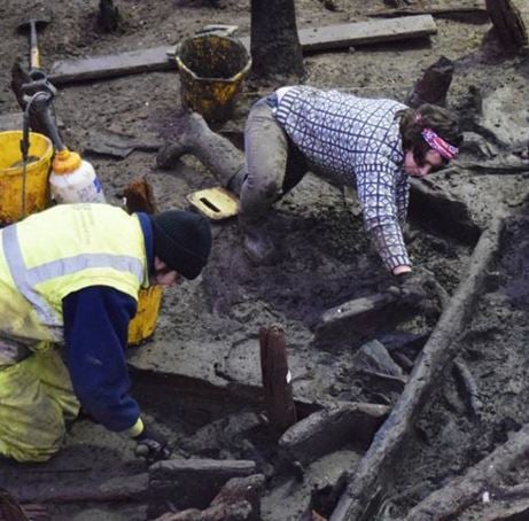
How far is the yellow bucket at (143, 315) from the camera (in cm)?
618.4
